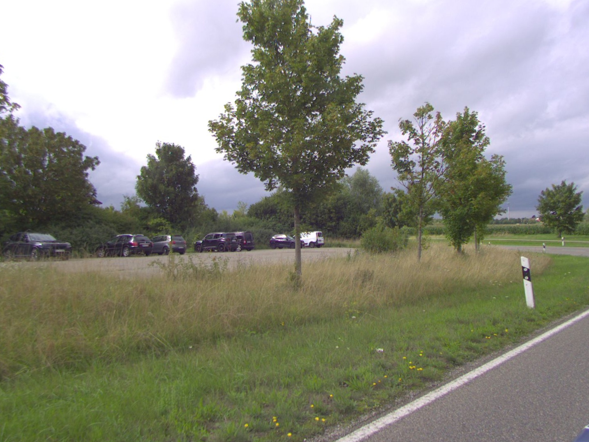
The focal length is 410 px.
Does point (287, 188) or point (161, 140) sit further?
point (161, 140)

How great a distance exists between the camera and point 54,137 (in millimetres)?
30721

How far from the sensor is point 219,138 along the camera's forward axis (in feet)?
34.2

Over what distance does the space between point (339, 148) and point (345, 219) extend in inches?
1822

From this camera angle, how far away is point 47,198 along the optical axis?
3004cm

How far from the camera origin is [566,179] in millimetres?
62129

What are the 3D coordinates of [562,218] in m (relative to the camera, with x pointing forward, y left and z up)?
(63.43, -39.78, 0.27)

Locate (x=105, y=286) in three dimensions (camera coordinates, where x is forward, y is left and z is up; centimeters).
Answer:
(879, 420, -140)

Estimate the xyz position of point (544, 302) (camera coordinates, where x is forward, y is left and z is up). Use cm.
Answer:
(852, -502, -158)

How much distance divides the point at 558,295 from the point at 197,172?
126ft

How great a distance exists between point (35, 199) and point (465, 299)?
28579 mm

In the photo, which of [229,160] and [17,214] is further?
[17,214]

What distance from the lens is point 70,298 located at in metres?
7.06

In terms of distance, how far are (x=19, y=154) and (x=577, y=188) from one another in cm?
6903

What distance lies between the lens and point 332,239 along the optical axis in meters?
49.4

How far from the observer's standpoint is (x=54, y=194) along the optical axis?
2986 cm

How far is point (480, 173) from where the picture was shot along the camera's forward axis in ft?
65.9

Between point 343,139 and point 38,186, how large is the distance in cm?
2865

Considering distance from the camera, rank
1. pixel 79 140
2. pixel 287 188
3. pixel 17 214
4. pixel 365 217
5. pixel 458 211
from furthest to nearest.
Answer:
1. pixel 365 217
2. pixel 79 140
3. pixel 17 214
4. pixel 458 211
5. pixel 287 188

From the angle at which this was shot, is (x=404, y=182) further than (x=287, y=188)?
Yes

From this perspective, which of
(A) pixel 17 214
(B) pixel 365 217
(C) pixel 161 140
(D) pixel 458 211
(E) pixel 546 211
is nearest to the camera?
(D) pixel 458 211

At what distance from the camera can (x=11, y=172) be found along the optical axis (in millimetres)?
27461

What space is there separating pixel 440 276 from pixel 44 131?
31.6m
